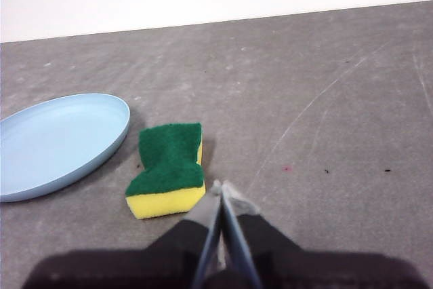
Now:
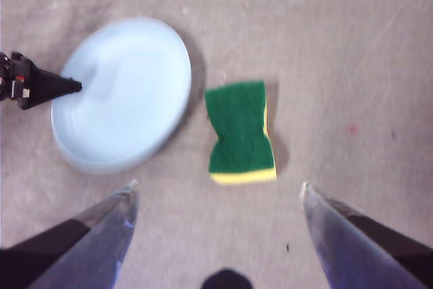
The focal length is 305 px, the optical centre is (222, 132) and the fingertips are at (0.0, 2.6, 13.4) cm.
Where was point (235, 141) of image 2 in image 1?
[163, 164]
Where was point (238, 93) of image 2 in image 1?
[174, 129]
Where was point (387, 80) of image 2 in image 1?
[315, 134]
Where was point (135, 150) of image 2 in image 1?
[42, 183]
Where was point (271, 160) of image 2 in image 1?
[200, 177]
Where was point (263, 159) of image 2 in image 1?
[191, 176]
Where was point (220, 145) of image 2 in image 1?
[145, 172]
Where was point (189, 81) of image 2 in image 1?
[124, 131]
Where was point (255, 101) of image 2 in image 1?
[190, 135]
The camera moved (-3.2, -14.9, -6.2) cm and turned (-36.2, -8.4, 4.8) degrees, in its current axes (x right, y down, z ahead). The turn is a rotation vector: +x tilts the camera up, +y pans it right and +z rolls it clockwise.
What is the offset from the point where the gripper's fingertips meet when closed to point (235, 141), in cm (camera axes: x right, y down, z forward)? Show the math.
Match in image 1: (163, 164)
Lens distortion: small
With the camera's turn undone = (163, 164) rotated by (36.2, 8.4, -4.8) degrees = (199, -40)
Disparity in y = -40 - 141 = -181 px
Pixels from centre = -40 - 132 = -172 px
Depth = (focal length * move down - pixels from centre * move ahead) / disparity = (305 * (-14.9) - (-172) * (-6.2)) / (-181) = (-4544.5 - 1066.4) / (-181) = -5610.9 / (-181) = 31.0 cm
Right of the camera = (x - centre x) * depth / focal length = (235 - 222) * 31.0 / 305 = 1.3 cm
Down from the camera = (y - centre y) * depth / focal length = (141 - 132) * 31.0 / 305 = 0.9 cm
From the fingertips = (right, down, depth) - fingertips = (1.3, 0.9, 31.0) - (0.0, 2.6, 13.4) = (1.3, -1.7, 17.6) cm
Is that point where the fingertips would close? no
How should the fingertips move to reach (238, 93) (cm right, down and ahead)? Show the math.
Match in image 1: (174, 129)
Lens distortion: small
With the camera's turn undone = (174, 129) rotated by (36.2, 8.4, -4.8) degrees = (205, -91)
Disparity in y = -91 - 93 = -184 px
Pixels from centre = -91 - 132 = -223 px
Depth = (focal length * move down - pixels from centre * move ahead) / disparity = (305 * (-14.9) - (-223) * (-6.2)) / (-184) = (-4544.5 - 1382.6) / (-184) = -5927.1 / (-184) = 32.2 cm
Right of the camera ~ 1.8 cm
Down from the camera ~ -4.0 cm
From the fingertips = (right, down, depth) - fingertips = (1.8, -4.0, 32.2) - (0.0, 2.6, 13.4) = (1.8, -6.6, 18.8) cm
Is that point where the fingertips would close? no
